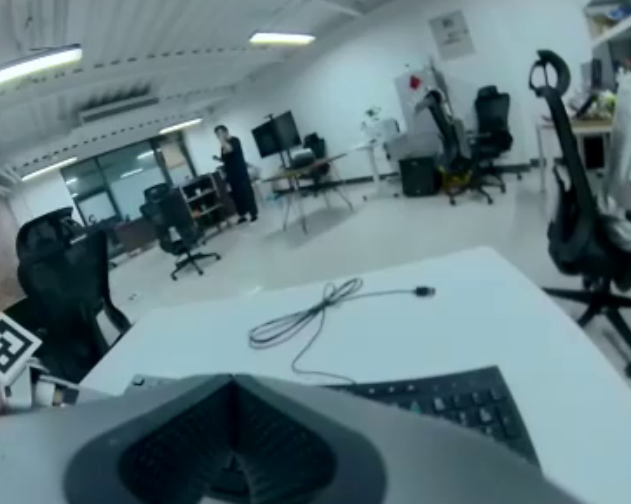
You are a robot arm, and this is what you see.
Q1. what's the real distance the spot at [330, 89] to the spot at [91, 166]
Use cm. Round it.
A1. 436

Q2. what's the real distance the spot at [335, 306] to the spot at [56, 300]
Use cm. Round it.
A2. 92

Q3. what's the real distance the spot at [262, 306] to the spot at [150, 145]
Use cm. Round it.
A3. 487

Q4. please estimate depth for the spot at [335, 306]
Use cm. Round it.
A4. 45

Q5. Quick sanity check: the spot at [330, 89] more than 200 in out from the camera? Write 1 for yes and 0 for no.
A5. 0

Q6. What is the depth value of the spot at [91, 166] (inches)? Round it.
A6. 130

